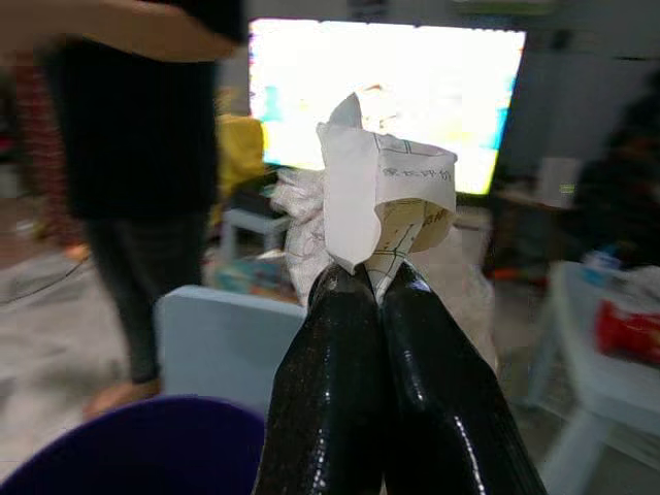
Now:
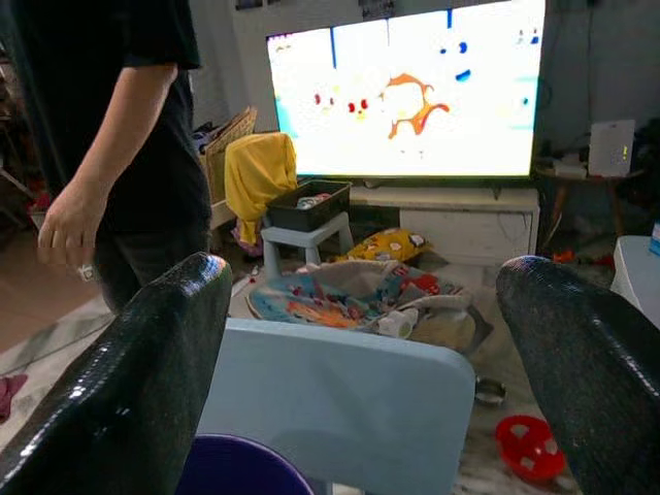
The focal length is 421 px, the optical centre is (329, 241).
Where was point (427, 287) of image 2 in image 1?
hidden
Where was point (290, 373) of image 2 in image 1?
[272, 352]
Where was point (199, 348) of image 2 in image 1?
on the gripper
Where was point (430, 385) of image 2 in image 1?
hidden
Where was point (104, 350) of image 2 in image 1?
on the gripper
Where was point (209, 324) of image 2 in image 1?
on the gripper
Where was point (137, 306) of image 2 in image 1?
on the gripper
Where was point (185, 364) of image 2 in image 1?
on the gripper
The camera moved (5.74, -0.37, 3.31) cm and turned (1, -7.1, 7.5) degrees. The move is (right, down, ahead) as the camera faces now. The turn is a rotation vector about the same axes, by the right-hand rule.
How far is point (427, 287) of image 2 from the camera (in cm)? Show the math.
Same point in image 1: hidden, so can't triangulate
Depth ≈ 131.4 cm
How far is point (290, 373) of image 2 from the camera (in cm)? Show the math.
Same point in image 1: (272, 352)
Lens distortion: small
With the camera's turn undone = (272, 352) rotated by (-1, 7.1, -7.5) degrees = (340, 362)
Parallax in x = 340 − 290 = 50 px
Pixels from centre = 340 − 329 = 11 px
Depth = (focal length × move right − pixels from centre × move ahead) / parallax = (421 × 5.74 − 11 × 3.31) / 50 = (2416.54 − 36.41) / 50 = 2380.13 / 50 = 47.6 cm
